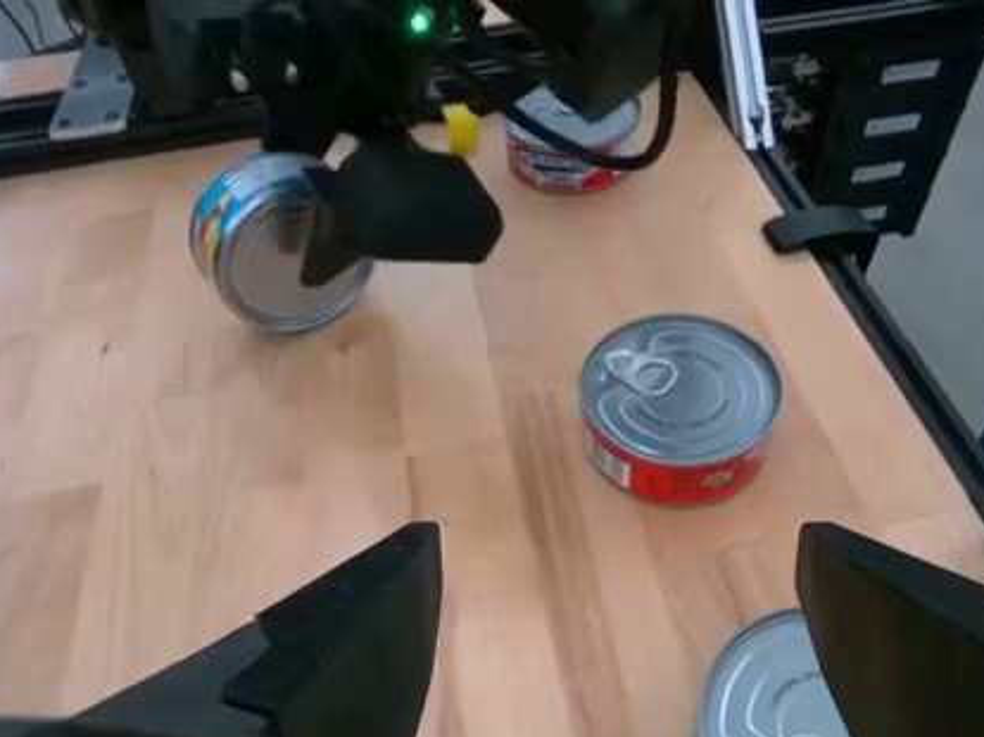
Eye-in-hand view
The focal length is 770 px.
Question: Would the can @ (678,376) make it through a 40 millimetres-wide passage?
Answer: No

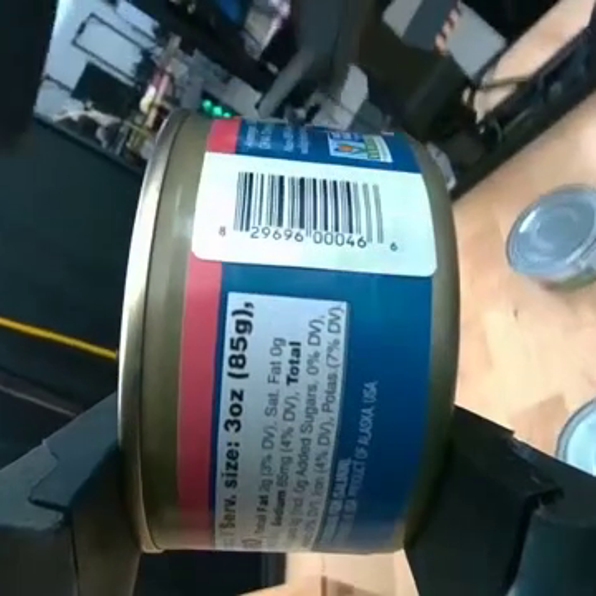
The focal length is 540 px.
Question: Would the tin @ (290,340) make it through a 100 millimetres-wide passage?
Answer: Yes

